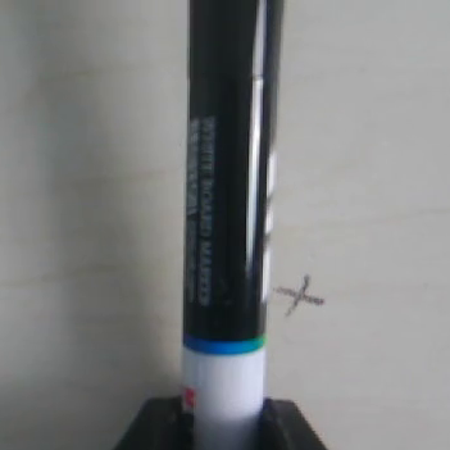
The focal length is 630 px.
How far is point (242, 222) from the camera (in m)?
0.10
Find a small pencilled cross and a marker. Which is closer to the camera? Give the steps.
Small pencilled cross: at (300, 295), depth ~ 12.6 cm
Marker: at (235, 32), depth ~ 9.0 cm
Depths: 9.0 < 12.6
Closer to the camera: marker
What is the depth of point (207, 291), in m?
0.10
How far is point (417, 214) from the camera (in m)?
0.12
